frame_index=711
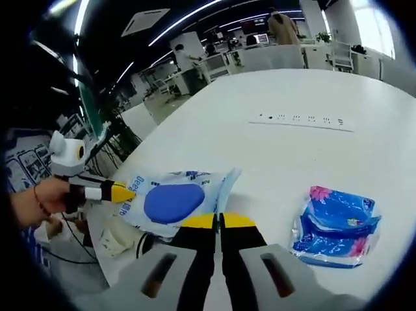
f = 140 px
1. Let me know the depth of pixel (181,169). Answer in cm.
32.4 cm
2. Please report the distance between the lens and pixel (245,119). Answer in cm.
38.0 cm
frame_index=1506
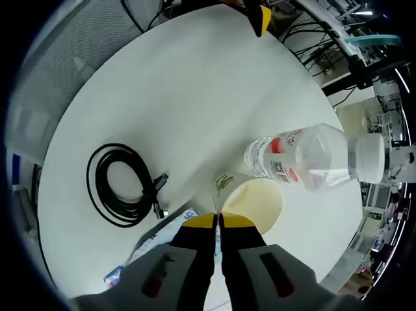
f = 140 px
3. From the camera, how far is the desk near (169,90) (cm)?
18.2 cm
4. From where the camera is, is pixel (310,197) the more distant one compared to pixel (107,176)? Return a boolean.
True
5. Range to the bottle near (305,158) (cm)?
8.6 cm
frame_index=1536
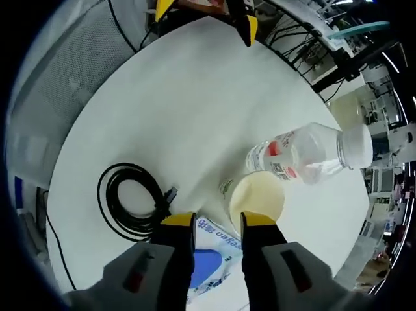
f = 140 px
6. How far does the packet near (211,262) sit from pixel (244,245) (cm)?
15.7 cm
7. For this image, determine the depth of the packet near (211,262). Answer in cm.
16.9 cm
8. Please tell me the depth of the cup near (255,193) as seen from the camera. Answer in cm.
13.4 cm
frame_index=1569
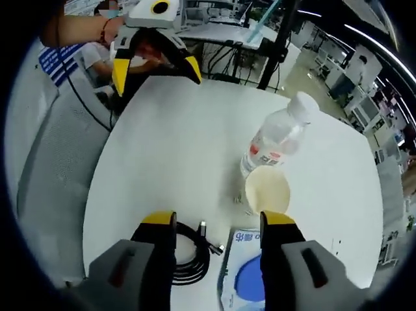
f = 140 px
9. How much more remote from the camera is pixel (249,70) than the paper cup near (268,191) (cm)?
170.8 cm
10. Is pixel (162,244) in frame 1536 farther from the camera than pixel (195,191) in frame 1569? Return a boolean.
False
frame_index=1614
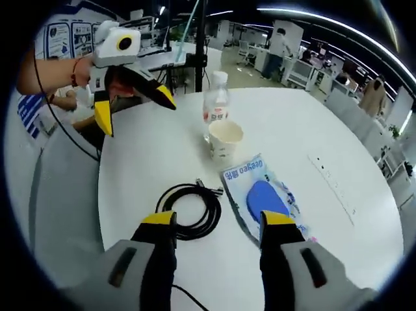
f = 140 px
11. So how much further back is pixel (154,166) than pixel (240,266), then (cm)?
12.3 cm
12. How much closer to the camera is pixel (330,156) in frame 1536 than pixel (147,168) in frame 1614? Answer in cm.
20.9 cm
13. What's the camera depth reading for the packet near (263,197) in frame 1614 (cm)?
25.1 cm
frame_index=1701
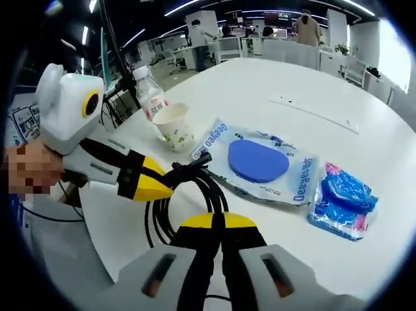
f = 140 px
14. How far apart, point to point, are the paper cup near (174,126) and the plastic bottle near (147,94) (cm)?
9.1 cm
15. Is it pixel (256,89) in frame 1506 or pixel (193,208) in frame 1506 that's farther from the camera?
Pixel (256,89) in frame 1506
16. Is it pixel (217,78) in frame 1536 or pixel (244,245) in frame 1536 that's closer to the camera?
Pixel (244,245) in frame 1536
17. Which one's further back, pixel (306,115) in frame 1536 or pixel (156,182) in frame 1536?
Pixel (306,115) in frame 1536
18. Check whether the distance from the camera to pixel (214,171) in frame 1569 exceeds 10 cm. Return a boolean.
True
